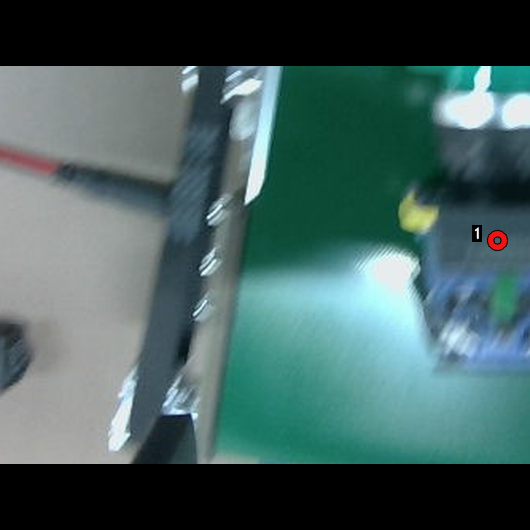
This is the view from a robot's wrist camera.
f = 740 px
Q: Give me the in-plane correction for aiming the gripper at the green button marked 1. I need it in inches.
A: 0.8 inches to the right, 1.5 inches up.
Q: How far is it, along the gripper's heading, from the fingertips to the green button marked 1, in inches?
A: About 0.8 inches.
